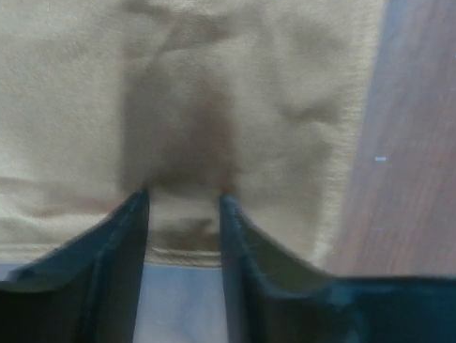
Q1. Which direction, left or right, aligns the end effector with the cloth at x=91, y=57?
A1. Left, judging by the image.

Q2. What is the depth gap between the gripper fingertips and the cloth at x=91, y=57, along the approach direction only?
A2. About 2.9 centimeters.

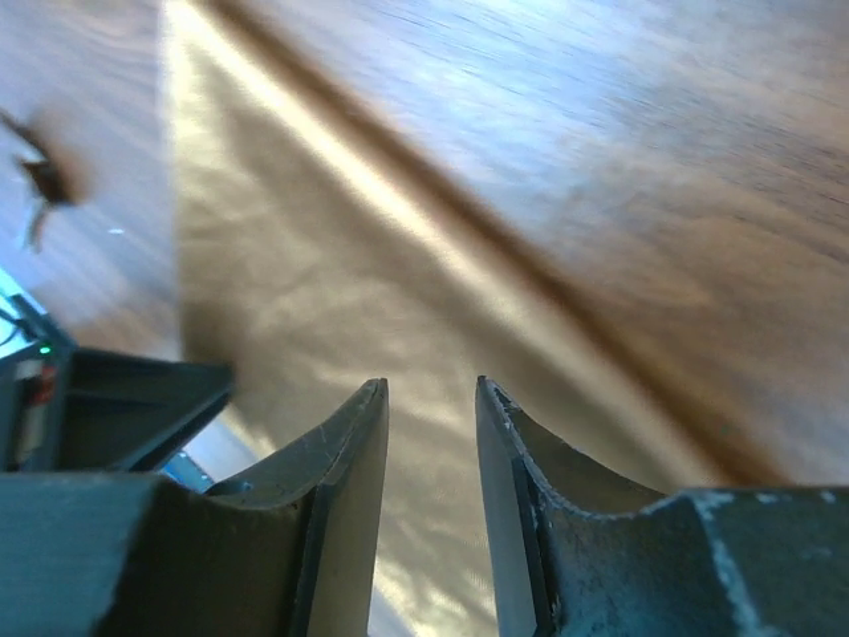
Q3. Which direction, left or right, aligns the end effector with the cloth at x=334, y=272?
A3. Left, judging by the image.

Q4. What is the depth gap between the gripper fingertips and the cloth, along the approach direction only?
A4. About 5.9 centimeters.

